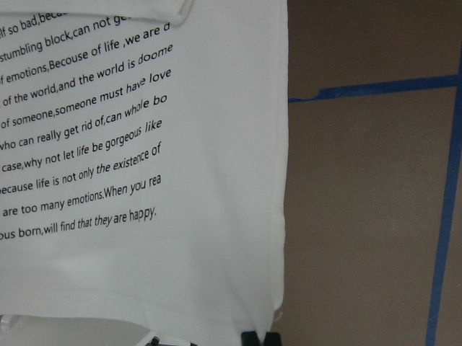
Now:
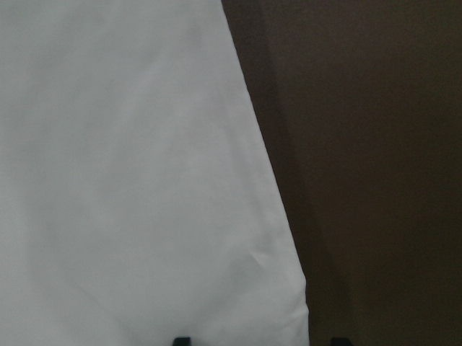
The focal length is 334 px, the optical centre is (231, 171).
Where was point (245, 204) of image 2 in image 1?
out of view
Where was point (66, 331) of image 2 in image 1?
out of view
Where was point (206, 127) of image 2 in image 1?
out of view
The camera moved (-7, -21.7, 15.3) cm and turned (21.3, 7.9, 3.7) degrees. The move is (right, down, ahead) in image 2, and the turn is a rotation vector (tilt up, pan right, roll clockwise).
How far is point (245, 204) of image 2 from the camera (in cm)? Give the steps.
Same point in image 1: out of view, so can't triangulate
Estimated depth: about 15.6 cm
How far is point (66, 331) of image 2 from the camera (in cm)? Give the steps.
Same point in image 1: out of view, so can't triangulate
Estimated depth: about 16.5 cm
